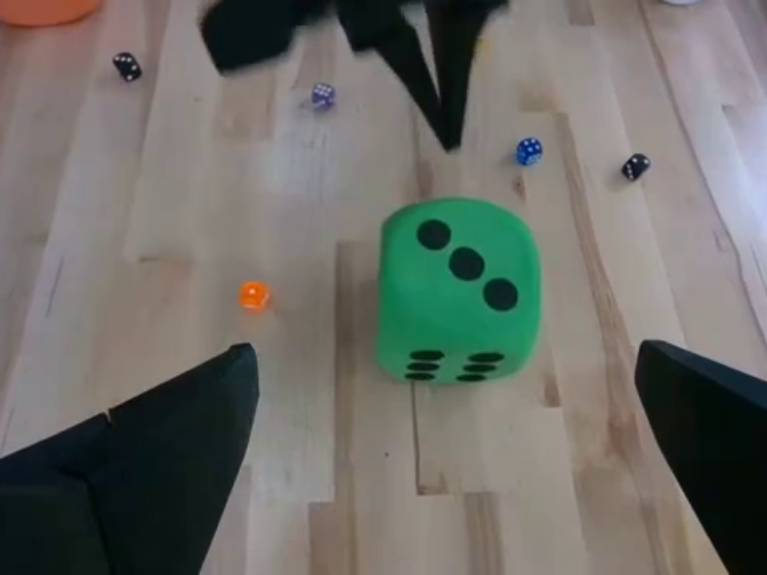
If I tell someone standing where the camera is to look right of the bright green die seen at x=459, y=261 to find the orange die seen at x=253, y=294, is that correct advice? -> no
Coming at the orange die seen at x=253, y=294 from the side nearest the gripper: is that from the right or left in the image? -> right
